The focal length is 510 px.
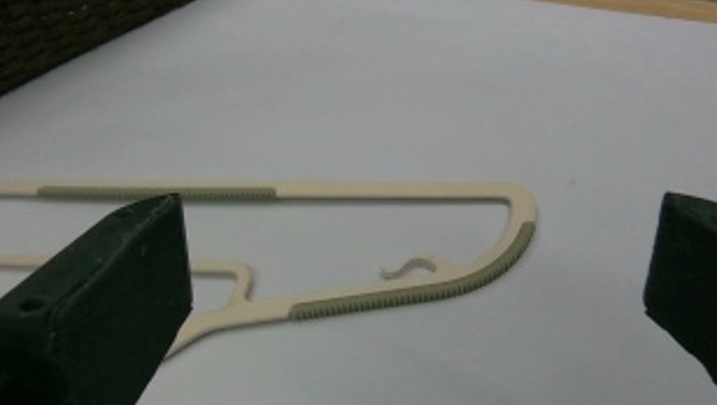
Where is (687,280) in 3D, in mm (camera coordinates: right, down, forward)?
(53, 12, 79)

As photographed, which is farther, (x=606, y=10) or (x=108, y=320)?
(x=606, y=10)

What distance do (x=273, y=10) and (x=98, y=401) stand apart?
1.525 ft

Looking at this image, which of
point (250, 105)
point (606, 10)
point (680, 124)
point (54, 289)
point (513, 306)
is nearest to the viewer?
point (54, 289)

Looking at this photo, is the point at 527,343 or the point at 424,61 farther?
the point at 424,61

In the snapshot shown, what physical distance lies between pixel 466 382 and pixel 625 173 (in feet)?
0.483

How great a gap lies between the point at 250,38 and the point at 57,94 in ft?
0.523

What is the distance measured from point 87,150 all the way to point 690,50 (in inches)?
16.40

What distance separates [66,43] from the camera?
16.86 inches

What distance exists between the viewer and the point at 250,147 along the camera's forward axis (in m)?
0.316

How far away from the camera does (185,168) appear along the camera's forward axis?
308 millimetres

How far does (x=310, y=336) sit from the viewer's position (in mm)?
212

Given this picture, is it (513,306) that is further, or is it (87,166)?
(87,166)

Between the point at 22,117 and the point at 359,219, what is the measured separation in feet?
0.945

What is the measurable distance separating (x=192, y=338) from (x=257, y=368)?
0.033 m

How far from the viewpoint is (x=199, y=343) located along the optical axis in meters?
0.215

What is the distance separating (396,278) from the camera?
229 mm

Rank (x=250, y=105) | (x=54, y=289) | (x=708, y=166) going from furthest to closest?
1. (x=250, y=105)
2. (x=708, y=166)
3. (x=54, y=289)

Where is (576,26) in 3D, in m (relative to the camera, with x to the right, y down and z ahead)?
(0.171, -0.138, 0.385)

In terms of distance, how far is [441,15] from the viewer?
429mm

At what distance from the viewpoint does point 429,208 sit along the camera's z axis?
258 mm

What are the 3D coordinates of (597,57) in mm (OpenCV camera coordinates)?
(169, -103, 349)

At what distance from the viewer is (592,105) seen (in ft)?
1.006
